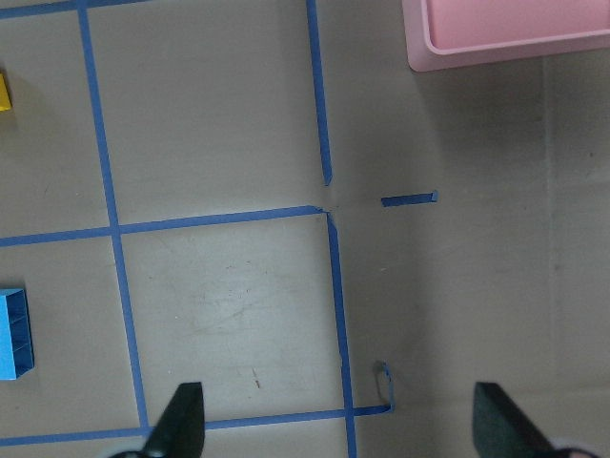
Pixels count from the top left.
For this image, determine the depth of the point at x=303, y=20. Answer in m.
Maybe 0.46 metres.
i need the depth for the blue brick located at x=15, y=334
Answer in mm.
About 484 millimetres.
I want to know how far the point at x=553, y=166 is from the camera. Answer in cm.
Roughly 48 centimetres.
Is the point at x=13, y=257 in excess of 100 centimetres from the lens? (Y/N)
N
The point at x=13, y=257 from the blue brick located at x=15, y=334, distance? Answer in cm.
About 9 centimetres.
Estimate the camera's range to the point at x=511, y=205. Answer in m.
It's roughly 0.48 metres from the lens.
